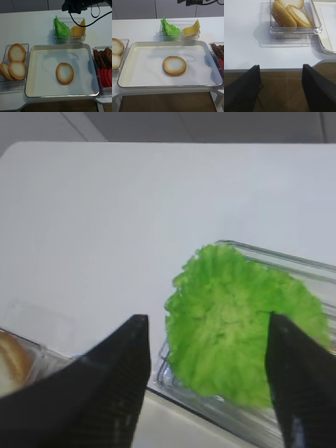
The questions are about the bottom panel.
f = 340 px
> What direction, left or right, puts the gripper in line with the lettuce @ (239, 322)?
right
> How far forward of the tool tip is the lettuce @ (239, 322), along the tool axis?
around 14.3 centimetres
